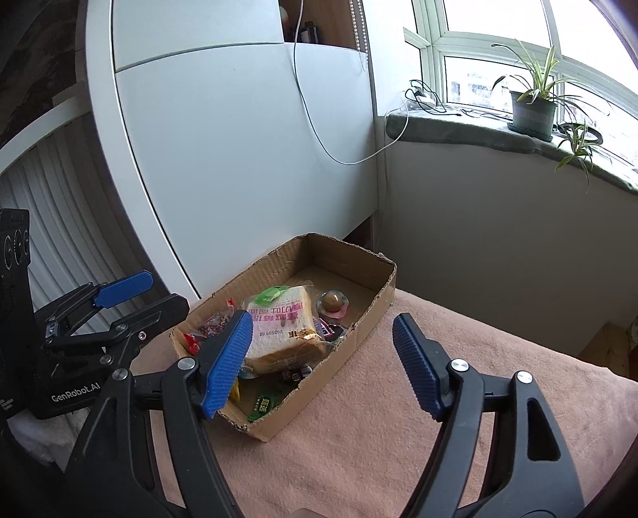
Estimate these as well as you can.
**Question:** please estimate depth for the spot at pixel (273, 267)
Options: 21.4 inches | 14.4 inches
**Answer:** 14.4 inches

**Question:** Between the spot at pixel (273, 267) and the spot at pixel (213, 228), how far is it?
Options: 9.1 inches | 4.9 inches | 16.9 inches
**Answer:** 4.9 inches

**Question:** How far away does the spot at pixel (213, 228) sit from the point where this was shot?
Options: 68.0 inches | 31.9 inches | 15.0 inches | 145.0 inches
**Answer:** 15.0 inches

